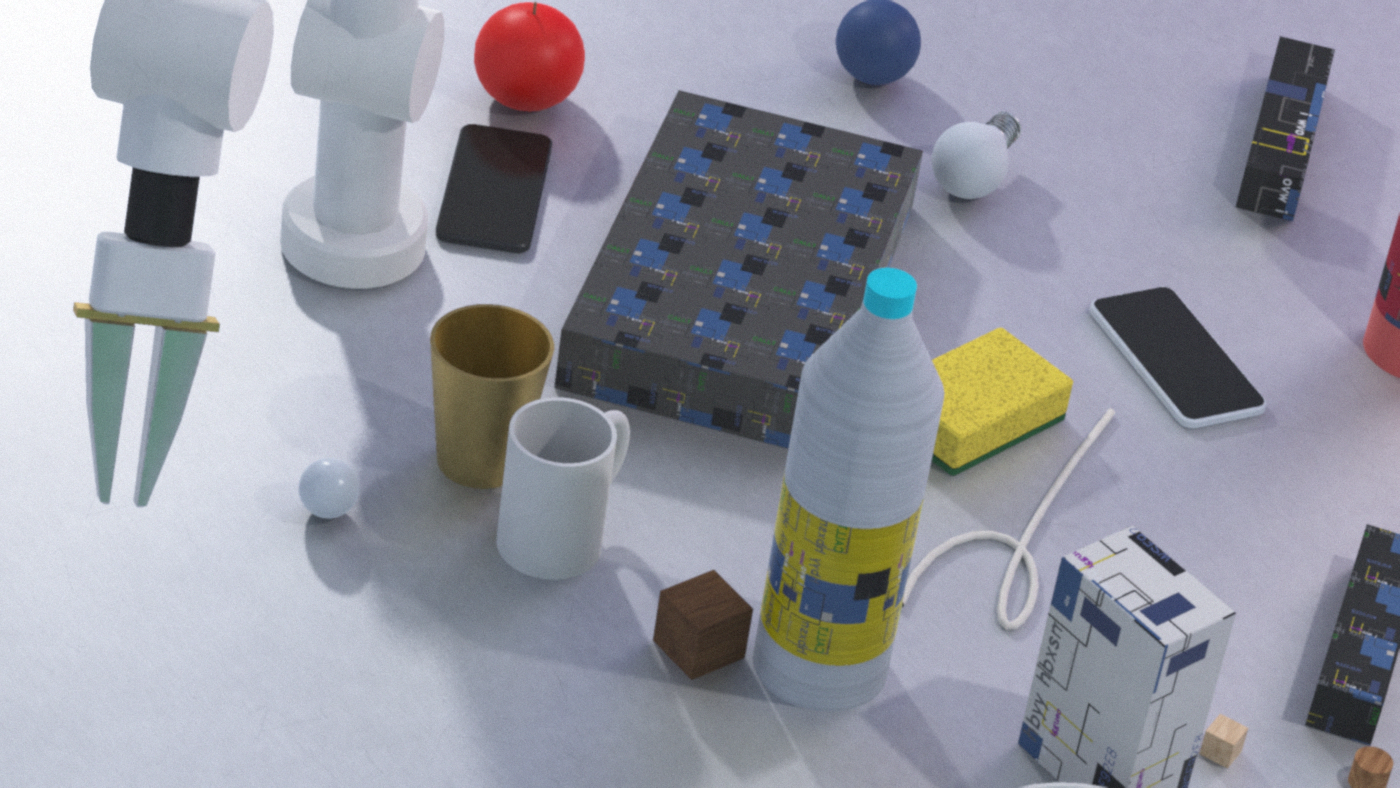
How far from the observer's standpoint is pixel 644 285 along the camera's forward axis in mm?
2714

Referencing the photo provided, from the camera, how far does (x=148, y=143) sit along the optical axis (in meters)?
2.281

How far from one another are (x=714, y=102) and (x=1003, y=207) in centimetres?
23.3

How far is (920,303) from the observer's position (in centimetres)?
282.5

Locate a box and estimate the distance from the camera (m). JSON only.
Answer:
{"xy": [734, 265], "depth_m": 2.745}

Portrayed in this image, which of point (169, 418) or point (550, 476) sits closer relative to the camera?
point (169, 418)

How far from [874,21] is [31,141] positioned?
2.132ft

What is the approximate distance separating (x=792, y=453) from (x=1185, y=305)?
56.0cm

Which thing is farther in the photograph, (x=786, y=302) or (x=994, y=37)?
(x=994, y=37)

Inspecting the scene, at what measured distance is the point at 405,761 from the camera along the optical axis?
7.860ft

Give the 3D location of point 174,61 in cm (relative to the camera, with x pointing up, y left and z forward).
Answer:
(19.3, 30.6, 226.0)

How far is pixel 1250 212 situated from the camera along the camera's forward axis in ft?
9.730

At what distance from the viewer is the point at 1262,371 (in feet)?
9.222

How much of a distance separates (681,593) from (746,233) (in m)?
0.383

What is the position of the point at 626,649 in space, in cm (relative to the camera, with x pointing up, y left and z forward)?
(-16.4, 4.7, 249.9)

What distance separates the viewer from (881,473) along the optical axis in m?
2.353

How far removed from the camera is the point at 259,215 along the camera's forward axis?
2.813 meters

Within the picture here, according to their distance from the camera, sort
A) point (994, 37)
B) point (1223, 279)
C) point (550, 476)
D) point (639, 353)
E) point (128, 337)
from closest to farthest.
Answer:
point (128, 337), point (550, 476), point (639, 353), point (1223, 279), point (994, 37)

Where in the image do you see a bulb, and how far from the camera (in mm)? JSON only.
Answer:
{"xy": [975, 155], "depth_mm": 2896}
